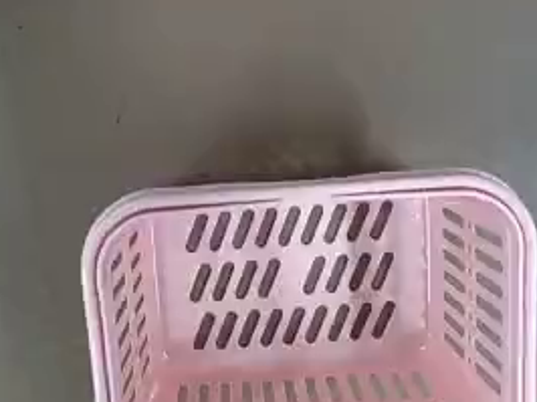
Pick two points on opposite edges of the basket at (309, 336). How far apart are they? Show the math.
Actual span: about 27.0 cm
Edge pixels: (91, 350), (535, 321)
Span in the image = sqrt((535 - 91)^2 + (350 - 321)^2) = 445 px
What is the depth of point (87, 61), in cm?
58.7
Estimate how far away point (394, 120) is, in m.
0.59
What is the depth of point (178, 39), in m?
0.58
